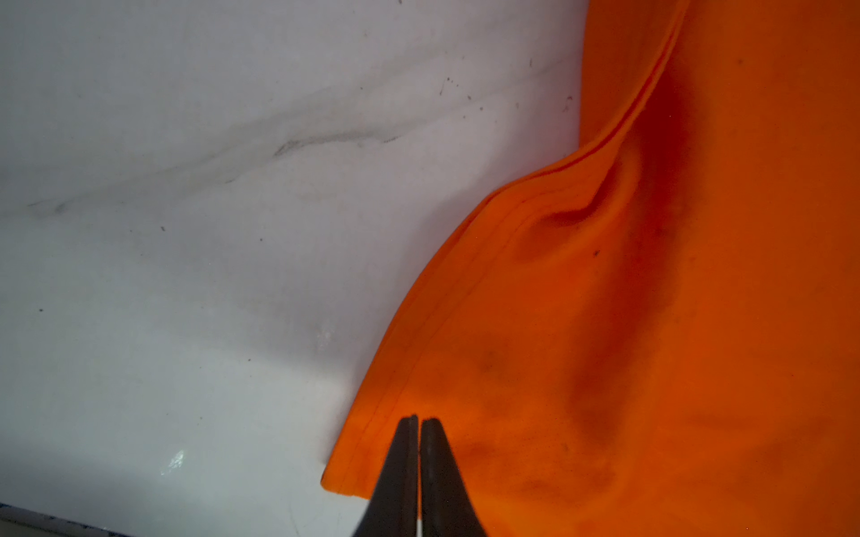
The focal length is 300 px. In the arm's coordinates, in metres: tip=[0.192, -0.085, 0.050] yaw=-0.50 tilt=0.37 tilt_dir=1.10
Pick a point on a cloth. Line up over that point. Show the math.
Cloth: pixel (622, 336)
Where the gripper would land: (424, 384)
Offset right in the picture ≈ 0.069 m
Offset up in the picture ≈ 0.026 m
Picture right, in the arm's axes = (cos(yaw), sin(yaw)) = (cos(-0.50), sin(-0.50)) = (0.878, -0.479)
Picture up, in the arm's axes = (-sin(yaw), cos(yaw)) = (0.479, 0.878)
Move = offset right · picture right + offset up · picture up = 0.069 · (0.878, -0.479) + 0.026 · (0.479, 0.878) = (0.073, -0.010) m
Goal = tip + move = (0.192, -0.085) + (0.073, -0.010) = (0.265, -0.095) m
Length of the move = √(0.073² + (-0.010)²) = 0.074 m
Already lined up (within 0.02 m)? 0.074 ≥ 0.02, so no
